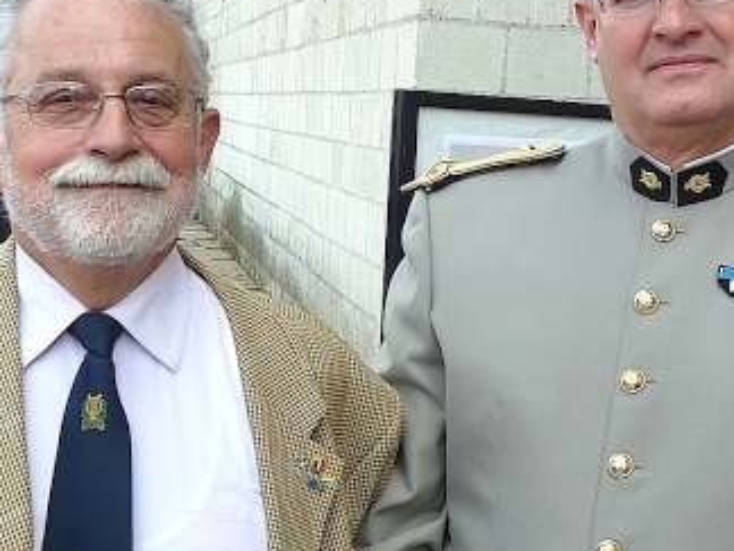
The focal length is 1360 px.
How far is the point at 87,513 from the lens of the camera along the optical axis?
5.56 feet

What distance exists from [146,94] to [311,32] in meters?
7.19

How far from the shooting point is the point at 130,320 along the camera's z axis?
1.84 metres

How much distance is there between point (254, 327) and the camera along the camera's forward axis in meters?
1.93

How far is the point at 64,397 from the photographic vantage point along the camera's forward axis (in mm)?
1806

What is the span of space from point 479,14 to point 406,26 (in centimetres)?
34

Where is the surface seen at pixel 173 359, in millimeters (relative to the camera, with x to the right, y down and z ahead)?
(-264, 114, 1859)

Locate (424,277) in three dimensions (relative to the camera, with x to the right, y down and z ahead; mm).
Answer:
(84, 3, 1969)

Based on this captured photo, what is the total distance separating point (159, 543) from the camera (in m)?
1.74

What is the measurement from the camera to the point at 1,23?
1.86 m

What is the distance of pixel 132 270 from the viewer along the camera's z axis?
1849 mm

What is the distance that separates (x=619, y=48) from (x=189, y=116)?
23.6 inches

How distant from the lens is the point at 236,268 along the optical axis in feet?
43.4

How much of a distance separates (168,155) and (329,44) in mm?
6412

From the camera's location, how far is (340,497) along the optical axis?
1846 mm

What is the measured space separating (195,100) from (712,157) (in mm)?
726

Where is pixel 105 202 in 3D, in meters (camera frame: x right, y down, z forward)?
(-0.34, -0.10, 1.80)

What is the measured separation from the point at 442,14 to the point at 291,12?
13.7 feet
